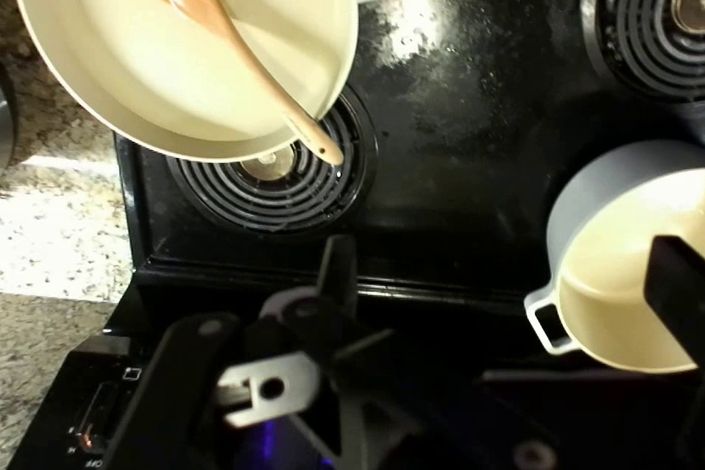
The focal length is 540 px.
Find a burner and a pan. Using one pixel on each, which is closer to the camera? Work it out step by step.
Burner: pixel (281, 193), depth: about 61.0 cm
Pan: pixel (137, 62), depth: about 52.9 cm
Compare the depths: 52.9 < 61.0
Answer: pan
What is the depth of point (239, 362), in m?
0.107
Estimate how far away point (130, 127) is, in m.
0.525
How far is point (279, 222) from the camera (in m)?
0.629
